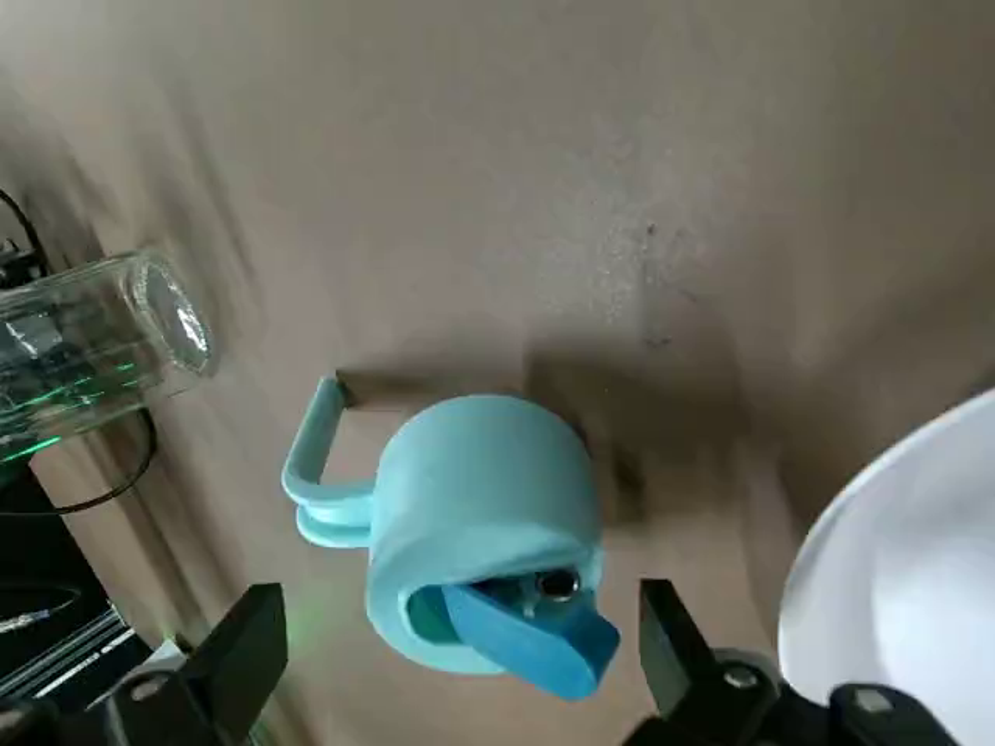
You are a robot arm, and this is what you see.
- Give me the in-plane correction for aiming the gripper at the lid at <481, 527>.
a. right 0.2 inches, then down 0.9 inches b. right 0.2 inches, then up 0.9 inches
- b.
